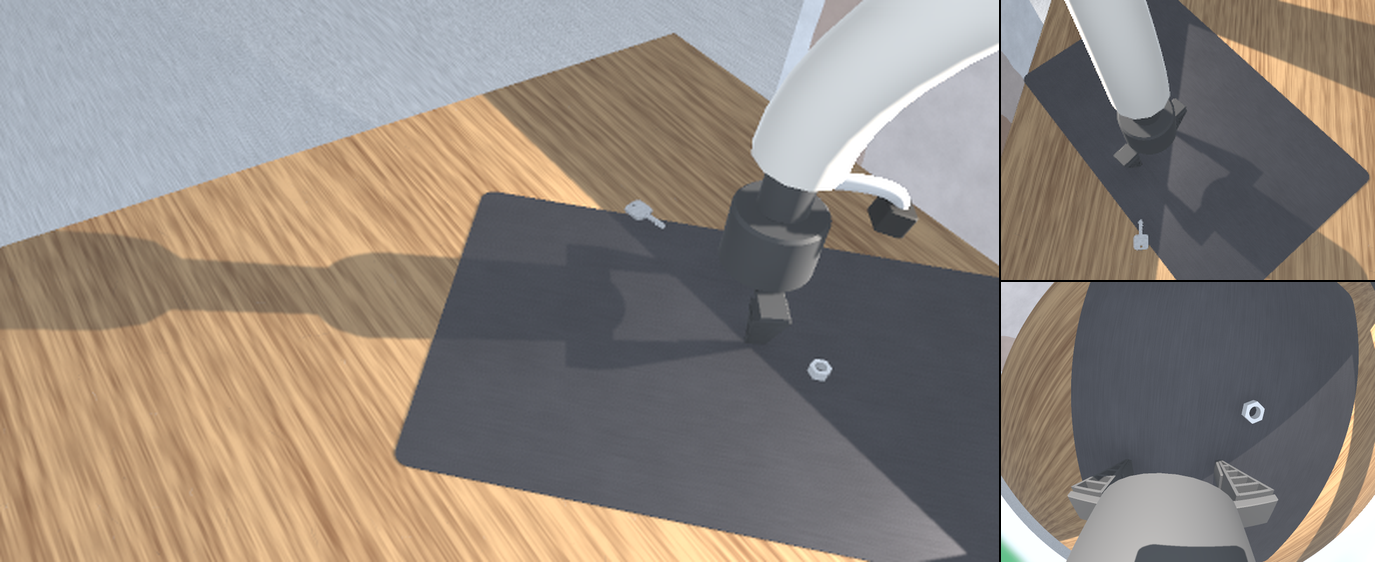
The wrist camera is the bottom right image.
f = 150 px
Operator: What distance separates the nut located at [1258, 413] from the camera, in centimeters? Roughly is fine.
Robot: 12
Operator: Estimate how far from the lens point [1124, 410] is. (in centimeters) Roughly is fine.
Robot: 12
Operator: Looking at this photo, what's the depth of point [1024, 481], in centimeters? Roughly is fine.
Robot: 15
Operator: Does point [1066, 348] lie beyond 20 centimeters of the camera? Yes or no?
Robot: No
